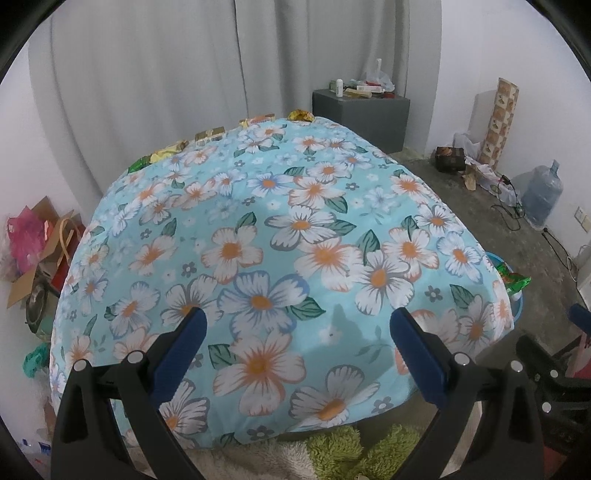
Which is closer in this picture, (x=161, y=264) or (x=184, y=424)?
(x=184, y=424)

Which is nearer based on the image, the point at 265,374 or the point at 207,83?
the point at 265,374

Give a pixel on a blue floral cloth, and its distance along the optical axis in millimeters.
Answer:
[280, 236], 235 millimeters

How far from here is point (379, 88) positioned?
1.052 meters

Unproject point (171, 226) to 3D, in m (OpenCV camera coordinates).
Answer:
(-0.160, -0.027, 0.263)

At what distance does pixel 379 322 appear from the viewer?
0.164 m

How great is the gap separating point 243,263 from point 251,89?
1129 mm

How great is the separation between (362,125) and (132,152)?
4.106 ft

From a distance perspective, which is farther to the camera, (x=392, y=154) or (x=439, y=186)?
(x=392, y=154)

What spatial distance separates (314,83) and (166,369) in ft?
4.889

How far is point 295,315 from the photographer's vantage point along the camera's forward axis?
0.576 feet

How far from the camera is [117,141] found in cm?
78.8

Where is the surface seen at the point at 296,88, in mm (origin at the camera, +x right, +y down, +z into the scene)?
(5, -858, 1009)

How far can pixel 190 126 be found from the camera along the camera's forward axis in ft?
3.076

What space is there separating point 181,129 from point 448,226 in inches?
46.18

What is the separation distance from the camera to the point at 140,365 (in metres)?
0.057

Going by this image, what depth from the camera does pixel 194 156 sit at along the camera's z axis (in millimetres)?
397

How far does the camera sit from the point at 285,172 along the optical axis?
324 mm
